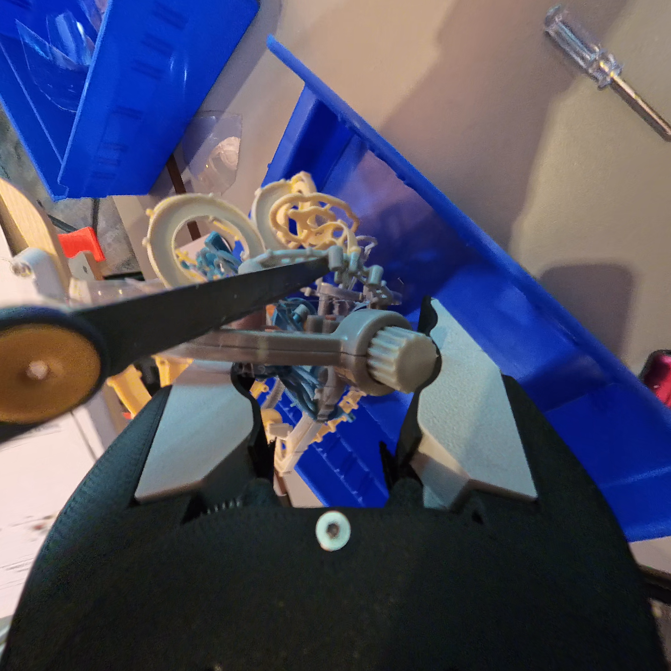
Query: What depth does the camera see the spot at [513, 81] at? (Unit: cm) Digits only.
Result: 17.0
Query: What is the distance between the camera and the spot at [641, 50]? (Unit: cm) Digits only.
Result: 14.2
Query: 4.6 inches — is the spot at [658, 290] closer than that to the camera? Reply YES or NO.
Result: NO.
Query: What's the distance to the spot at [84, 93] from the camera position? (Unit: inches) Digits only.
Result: 8.8
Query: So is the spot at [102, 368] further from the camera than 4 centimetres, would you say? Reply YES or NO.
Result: YES.
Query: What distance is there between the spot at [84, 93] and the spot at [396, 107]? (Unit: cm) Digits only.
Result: 24.7
